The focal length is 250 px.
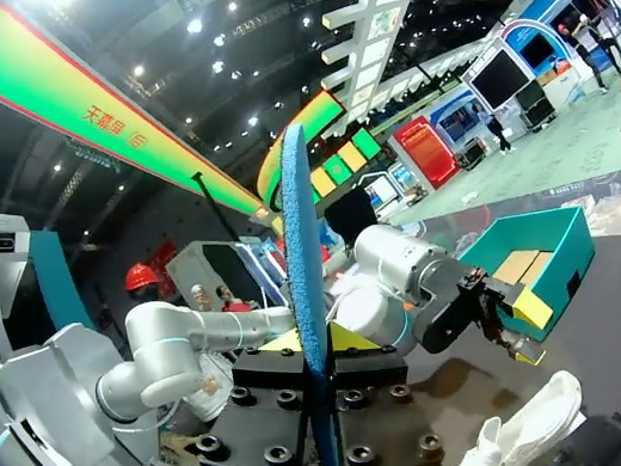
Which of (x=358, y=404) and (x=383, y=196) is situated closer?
(x=358, y=404)

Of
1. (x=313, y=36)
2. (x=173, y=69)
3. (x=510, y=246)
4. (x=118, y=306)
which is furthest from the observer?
(x=118, y=306)

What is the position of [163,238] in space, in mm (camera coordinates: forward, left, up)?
(7225, 4781, -174)

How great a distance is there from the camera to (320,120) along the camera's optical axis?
24.945 feet

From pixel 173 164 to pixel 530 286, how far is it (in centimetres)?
691.9

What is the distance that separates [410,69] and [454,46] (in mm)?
2701

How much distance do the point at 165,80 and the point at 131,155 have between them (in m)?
1.909

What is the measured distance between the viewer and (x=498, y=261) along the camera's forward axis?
67.3cm

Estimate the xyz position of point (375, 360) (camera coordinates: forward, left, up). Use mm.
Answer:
(80, -23, -45)

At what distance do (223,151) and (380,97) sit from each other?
5.761 m

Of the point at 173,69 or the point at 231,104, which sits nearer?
the point at 173,69

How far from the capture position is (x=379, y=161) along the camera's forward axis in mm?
8446

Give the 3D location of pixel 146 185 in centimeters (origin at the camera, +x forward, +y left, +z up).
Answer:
(625.8, 485.2, 138.3)

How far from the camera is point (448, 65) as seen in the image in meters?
6.961

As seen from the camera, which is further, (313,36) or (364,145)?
(364,145)

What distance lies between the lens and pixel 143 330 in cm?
35.8

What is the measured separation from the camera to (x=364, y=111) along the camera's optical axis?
8.365 m

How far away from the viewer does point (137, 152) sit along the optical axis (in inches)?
182.07

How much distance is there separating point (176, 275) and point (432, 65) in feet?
34.065

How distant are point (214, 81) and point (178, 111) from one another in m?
1.193

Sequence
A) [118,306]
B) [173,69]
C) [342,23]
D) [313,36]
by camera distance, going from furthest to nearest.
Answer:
[118,306]
[313,36]
[342,23]
[173,69]

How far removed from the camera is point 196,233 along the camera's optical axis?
24.885 feet

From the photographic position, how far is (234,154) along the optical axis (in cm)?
808.6
